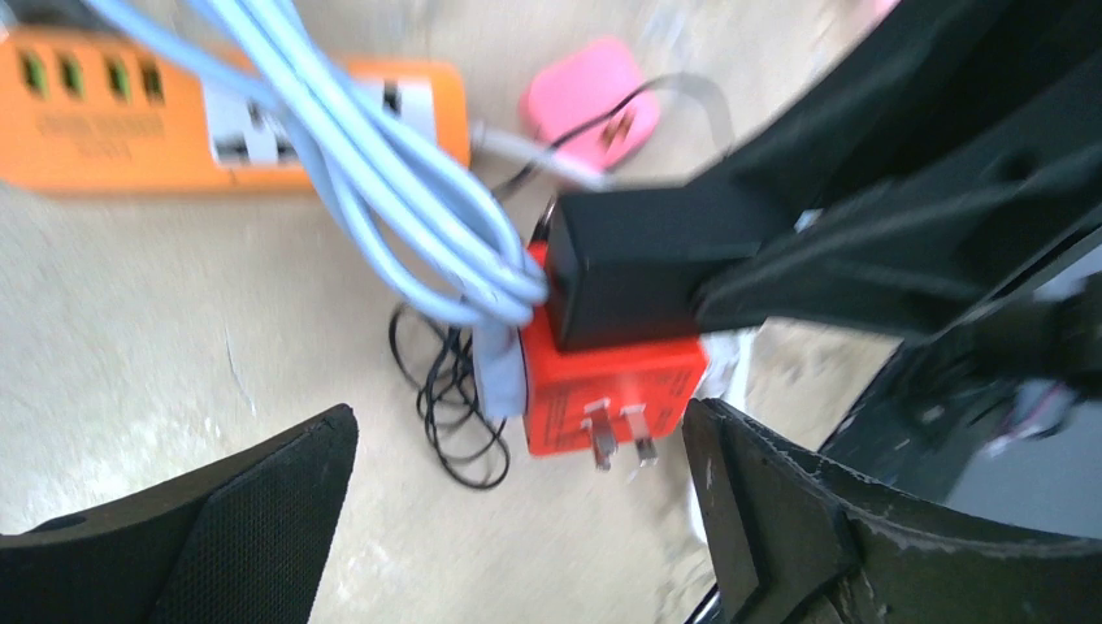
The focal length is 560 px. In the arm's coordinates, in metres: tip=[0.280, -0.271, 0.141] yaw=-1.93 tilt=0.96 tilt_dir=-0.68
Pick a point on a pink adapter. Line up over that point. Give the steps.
Pink adapter: pixel (586, 83)
Spot straight below the gripper: (481, 394)
Error right in the image ≈ 0.071 m
Error up in the image ≈ 0.147 m
Image right, in the arm's axes = (cos(yaw), sin(yaw)) = (cos(-1.93), sin(-1.93)) = (-0.352, -0.936)
Image up, in the arm's axes = (-sin(yaw), cos(yaw)) = (0.936, -0.352)
Move = error right × image right + error up × image up = 0.071 × (-0.352, -0.936) + 0.147 × (0.936, -0.352) = (0.113, -0.118) m
Target = tip + move = (0.280, -0.271) + (0.113, -0.118) = (0.393, -0.389) m
Length of the move = √(0.113² + (-0.118)²) = 0.163 m
Lined up before moving (within 0.02 m)? 0.163 ≥ 0.02, so no
